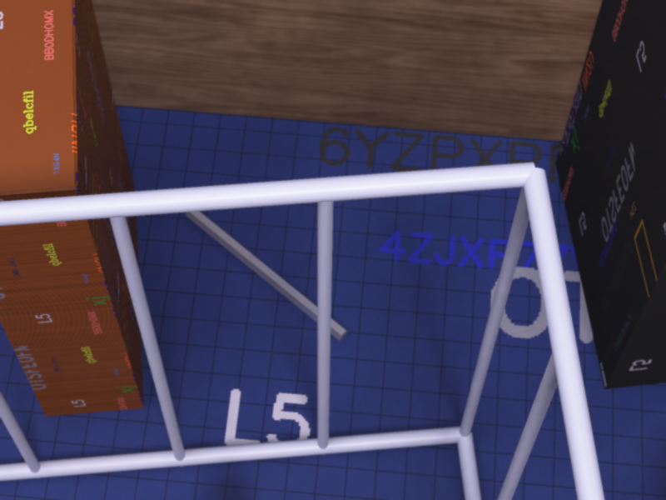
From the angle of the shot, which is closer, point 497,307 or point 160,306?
point 497,307

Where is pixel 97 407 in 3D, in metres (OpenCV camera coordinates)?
(-0.088, 0.058, 0.535)

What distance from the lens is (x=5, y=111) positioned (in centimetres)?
40.2

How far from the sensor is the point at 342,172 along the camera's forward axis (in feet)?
1.932

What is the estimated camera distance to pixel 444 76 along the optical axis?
4.447ft

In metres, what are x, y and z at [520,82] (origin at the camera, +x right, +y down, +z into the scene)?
(0.177, -0.157, 1.353)

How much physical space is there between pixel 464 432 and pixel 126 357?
0.416ft

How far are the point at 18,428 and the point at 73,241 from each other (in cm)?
9.7

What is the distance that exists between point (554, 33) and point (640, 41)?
0.944 meters

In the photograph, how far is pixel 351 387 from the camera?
0.546 meters

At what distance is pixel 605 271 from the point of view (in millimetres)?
526

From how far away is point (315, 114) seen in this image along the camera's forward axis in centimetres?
133.5

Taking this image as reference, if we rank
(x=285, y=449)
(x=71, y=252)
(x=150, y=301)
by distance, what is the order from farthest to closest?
(x=150, y=301) → (x=285, y=449) → (x=71, y=252)

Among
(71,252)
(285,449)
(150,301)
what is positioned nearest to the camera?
(71,252)

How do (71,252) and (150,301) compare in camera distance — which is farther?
(150,301)

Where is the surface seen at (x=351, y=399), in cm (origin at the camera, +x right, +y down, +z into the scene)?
(0.7, 5.7, 54.4)

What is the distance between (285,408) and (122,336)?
85 millimetres

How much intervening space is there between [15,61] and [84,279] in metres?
0.071

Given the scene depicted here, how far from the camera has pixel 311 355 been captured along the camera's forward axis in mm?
552

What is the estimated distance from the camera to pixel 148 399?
1.782ft

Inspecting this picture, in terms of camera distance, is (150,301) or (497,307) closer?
(497,307)

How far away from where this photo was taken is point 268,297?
563mm

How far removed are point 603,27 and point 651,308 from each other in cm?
9.8
